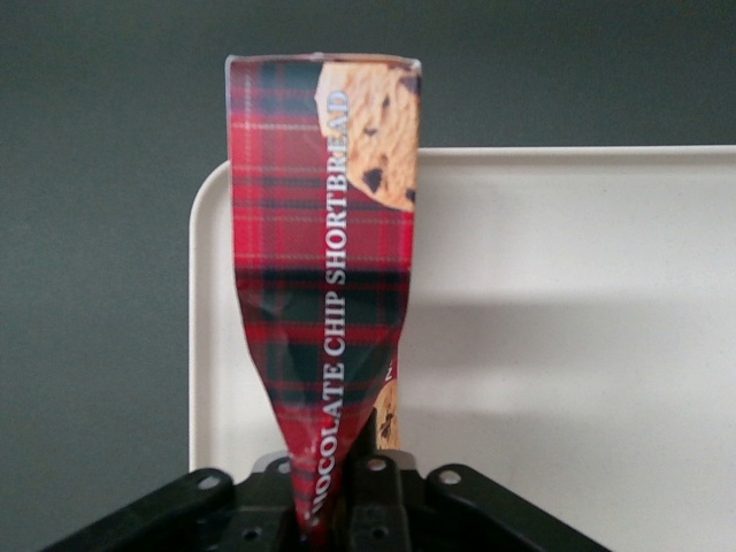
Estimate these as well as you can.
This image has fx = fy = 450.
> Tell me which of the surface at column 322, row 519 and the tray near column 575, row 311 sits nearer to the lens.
The surface at column 322, row 519.
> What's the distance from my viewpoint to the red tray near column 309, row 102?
This image doesn't seem to have a red tray in it.
